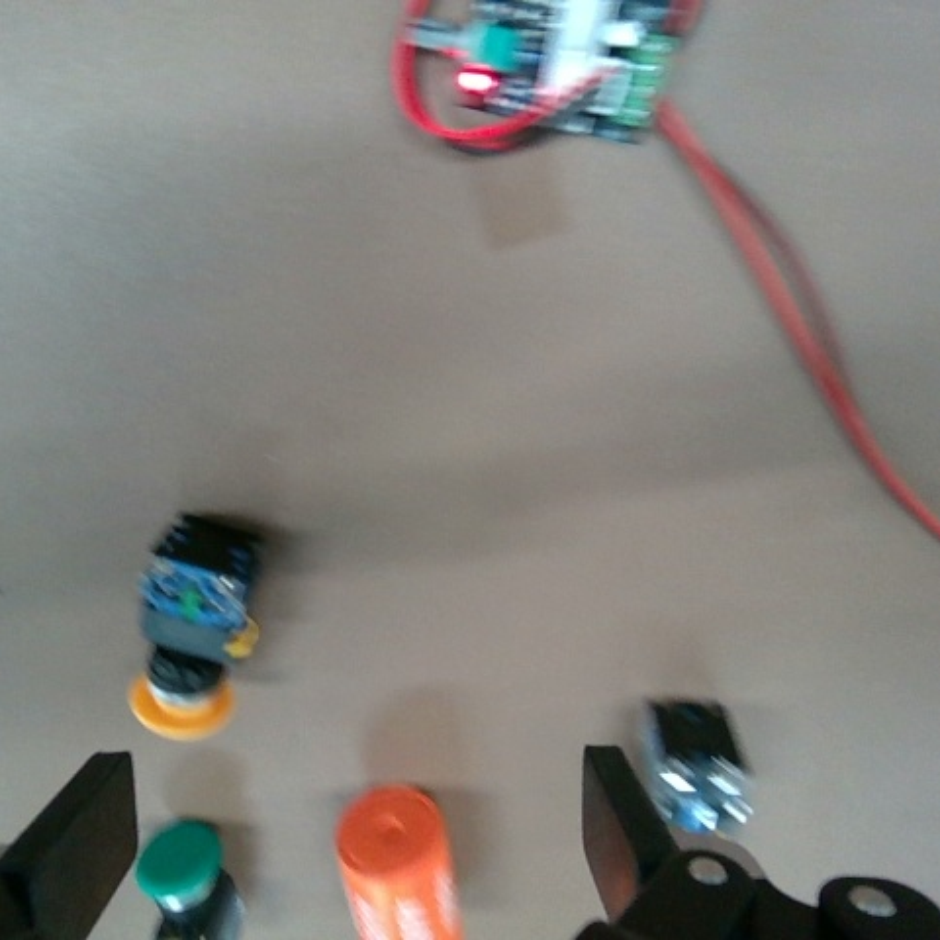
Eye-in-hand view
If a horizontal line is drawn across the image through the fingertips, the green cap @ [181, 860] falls below it.
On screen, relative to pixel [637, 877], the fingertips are higher.
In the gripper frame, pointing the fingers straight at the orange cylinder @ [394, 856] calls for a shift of 0.3 cm right and 10.2 cm down.
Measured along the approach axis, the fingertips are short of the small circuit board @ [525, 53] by 3.9 cm.
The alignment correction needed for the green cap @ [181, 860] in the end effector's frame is 9.5 cm left and 12.8 cm down.
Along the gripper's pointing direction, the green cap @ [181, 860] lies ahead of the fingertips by 16.9 cm.
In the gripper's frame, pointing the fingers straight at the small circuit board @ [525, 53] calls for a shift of 3.9 cm right and 16.6 cm up.
